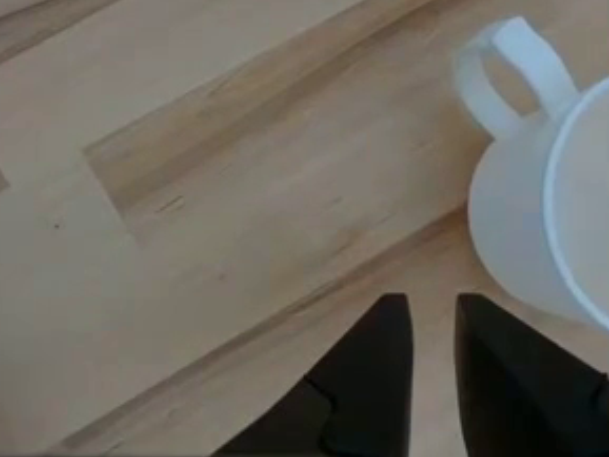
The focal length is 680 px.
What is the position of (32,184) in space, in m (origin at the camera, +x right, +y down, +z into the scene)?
(-0.100, -0.017, 0.263)

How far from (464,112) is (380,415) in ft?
0.728

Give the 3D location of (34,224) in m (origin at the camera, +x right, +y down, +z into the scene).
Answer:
(-0.099, -0.002, 0.264)

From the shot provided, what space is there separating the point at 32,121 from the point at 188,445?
5.32 inches

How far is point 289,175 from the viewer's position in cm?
26.8

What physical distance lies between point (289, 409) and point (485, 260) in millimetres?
210

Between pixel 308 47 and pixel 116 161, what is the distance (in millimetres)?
85

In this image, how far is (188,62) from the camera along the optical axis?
0.266m

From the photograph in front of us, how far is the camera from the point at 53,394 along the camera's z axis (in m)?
0.265

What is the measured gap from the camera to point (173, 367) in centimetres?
26.7

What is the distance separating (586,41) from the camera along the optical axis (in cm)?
27.5

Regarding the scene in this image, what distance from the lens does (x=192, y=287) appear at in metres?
0.267

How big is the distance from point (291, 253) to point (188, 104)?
0.229 ft

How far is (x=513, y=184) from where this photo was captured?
213mm

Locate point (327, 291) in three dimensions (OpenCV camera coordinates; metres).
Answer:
(0.010, 0.025, 0.270)

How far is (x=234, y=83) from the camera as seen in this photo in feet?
0.875

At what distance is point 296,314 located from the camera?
10.61 inches

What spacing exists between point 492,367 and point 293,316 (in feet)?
0.629
